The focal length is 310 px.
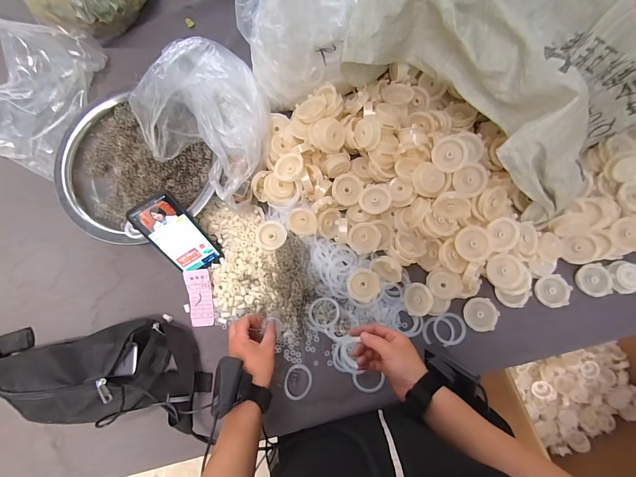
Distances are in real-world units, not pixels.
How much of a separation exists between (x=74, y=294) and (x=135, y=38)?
56.2 cm

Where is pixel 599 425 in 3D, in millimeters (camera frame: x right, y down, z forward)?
(896, 597, 997)

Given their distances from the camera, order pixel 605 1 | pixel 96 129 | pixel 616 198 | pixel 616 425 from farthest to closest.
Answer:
1. pixel 616 425
2. pixel 96 129
3. pixel 616 198
4. pixel 605 1

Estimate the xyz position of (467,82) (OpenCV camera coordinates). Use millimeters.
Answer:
(224, -233, 468)

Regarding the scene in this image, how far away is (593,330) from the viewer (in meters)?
0.526

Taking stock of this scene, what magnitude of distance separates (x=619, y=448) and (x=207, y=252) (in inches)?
55.88

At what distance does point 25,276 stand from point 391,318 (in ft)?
2.291

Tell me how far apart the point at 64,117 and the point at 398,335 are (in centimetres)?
77.7

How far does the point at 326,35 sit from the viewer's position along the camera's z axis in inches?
18.16

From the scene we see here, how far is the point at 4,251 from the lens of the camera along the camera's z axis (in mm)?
607

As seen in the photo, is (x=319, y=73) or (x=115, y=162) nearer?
(x=319, y=73)

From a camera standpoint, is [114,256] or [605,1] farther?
[114,256]

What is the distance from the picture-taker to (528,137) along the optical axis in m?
0.388

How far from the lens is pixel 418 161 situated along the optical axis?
0.518 m

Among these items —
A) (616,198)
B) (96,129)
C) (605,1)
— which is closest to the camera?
(605,1)

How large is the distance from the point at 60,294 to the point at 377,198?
0.614 m

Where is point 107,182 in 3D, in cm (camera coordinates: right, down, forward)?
(-41.0, -10.9, 61.1)

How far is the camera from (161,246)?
1.745 ft

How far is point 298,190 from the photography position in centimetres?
54.7

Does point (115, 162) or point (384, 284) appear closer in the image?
point (384, 284)

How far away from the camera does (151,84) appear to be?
0.507 m

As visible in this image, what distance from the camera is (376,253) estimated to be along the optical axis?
56.7 centimetres

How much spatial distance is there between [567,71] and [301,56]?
13.71 inches
